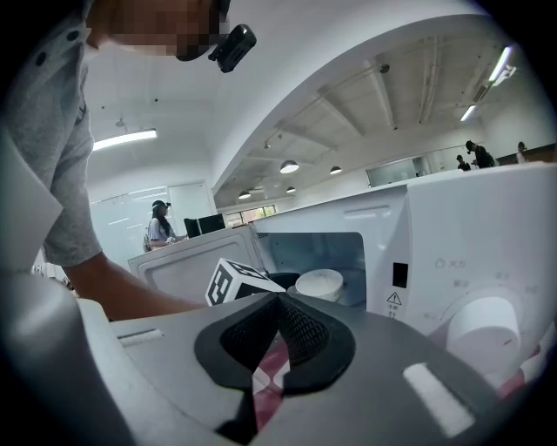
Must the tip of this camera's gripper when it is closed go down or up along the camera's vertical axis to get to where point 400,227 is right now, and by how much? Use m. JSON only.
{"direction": "up", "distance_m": 0.051}

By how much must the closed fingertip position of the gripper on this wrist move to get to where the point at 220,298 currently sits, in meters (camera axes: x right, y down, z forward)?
(-0.061, 0.034, 0.029)

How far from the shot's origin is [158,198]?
8.002 feet

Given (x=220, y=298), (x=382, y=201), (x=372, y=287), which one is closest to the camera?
(x=382, y=201)

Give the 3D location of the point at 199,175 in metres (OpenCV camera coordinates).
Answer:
(-2.050, -1.276, 3.002)

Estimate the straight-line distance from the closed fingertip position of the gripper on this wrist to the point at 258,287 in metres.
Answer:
0.04

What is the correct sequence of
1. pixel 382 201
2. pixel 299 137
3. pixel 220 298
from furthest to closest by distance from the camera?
1. pixel 299 137
2. pixel 220 298
3. pixel 382 201

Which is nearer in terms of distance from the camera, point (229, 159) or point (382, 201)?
point (382, 201)

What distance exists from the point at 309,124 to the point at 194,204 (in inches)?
160.36

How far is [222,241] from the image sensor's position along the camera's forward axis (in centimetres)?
31.4

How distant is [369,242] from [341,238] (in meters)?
0.34

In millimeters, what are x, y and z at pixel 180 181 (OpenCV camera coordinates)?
(-2434, -1069, 2737)

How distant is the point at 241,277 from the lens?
0.441 feet

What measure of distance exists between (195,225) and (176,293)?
1.48 metres

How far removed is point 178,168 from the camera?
8.872ft

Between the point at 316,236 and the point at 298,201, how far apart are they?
616.9cm

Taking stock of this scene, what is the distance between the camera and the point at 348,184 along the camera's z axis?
17.157 feet

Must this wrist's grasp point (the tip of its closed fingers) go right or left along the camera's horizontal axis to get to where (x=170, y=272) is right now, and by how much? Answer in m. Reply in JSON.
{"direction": "left", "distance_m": 0.266}

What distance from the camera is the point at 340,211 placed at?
11.6 centimetres

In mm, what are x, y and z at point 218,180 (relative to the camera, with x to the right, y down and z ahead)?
(-1434, -1038, 2862)

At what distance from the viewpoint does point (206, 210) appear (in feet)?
10.20

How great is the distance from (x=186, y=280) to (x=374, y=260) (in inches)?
15.22

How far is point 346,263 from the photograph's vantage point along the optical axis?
0.38m

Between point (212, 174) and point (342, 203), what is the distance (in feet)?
12.00

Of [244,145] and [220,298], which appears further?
[244,145]

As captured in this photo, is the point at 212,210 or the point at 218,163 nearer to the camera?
the point at 218,163

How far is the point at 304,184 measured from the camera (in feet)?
20.01
